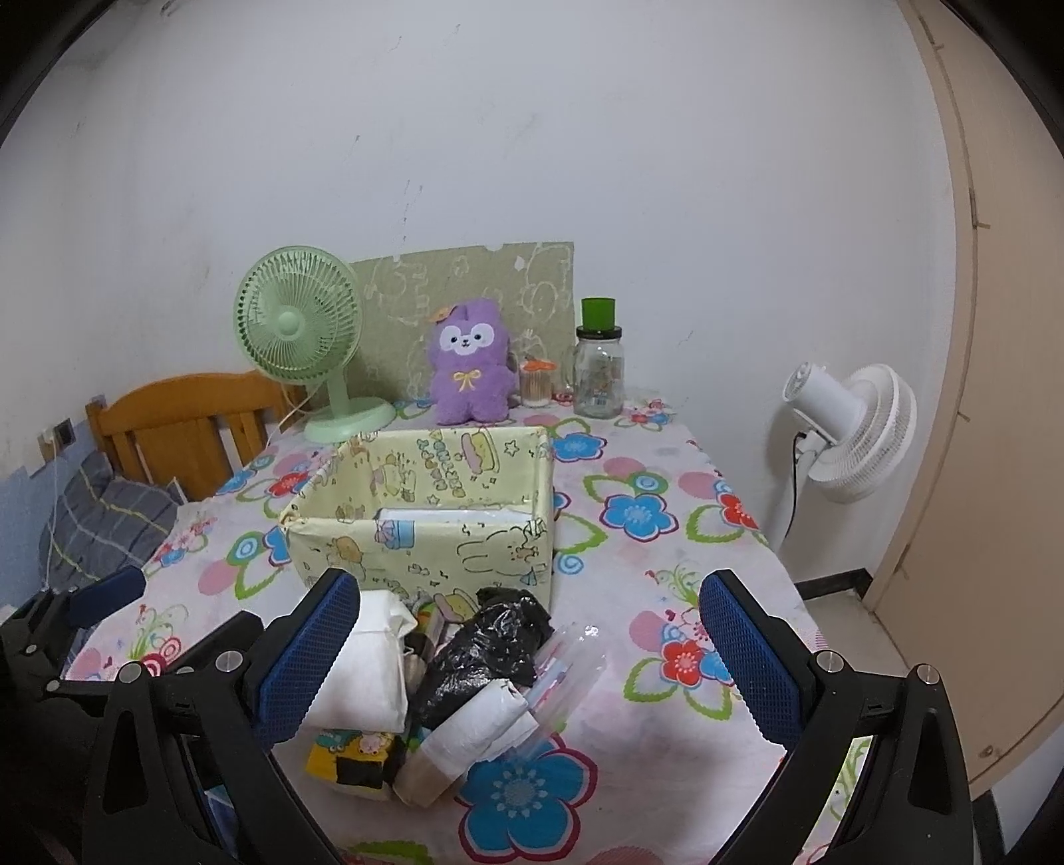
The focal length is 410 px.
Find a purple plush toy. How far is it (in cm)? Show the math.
Pixel: (474, 380)
Endpoints: (431, 363), (506, 359)
Span in the image = sqrt((506 - 431)^2 + (363 - 359)^2) = 75 px
Actual span ≈ 12.5 cm
Distance = focal length * actual span / span in the image = 410 * 12.5 / 75 = 68.3 cm
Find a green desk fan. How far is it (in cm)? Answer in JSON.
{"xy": [297, 317], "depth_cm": 49.2}
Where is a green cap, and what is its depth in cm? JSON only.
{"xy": [596, 311], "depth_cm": 58.7}
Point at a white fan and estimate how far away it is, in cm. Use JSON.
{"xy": [862, 418], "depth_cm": 56.4}
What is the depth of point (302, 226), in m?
0.628
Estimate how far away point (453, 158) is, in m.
0.585
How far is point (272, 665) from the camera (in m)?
0.063
